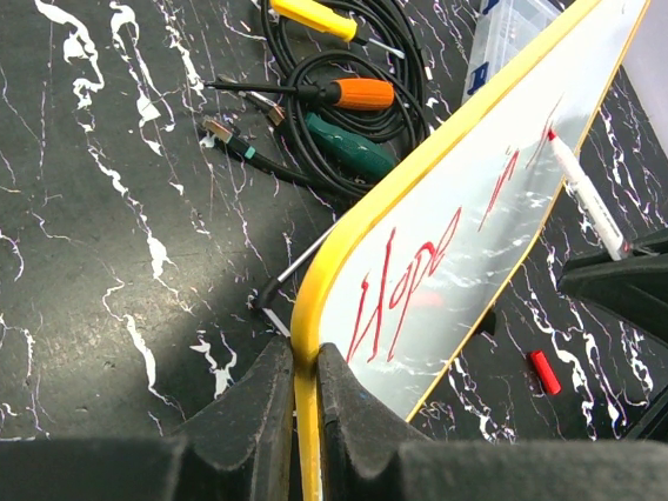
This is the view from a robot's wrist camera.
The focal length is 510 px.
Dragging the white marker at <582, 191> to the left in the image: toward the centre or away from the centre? toward the centre
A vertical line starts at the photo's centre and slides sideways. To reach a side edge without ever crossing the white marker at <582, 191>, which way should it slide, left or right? left
